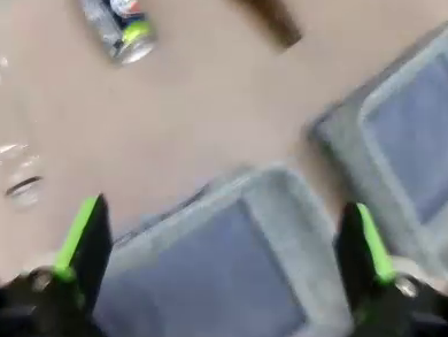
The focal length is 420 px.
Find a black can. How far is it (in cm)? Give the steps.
Location: (116, 15)
Endpoints: (90, 26), (136, 0)
Span in pixels = √((136 − 90)² + (26 − 0)²) = 53 px
Actual span ≈ 5.8 cm
Depth = focal length × actual span ÷ span in pixels = 420 × 5.8 ÷ 53 = 46.0 cm
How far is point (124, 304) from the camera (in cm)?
39.6
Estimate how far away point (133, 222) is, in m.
0.42
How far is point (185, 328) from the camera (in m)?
0.39
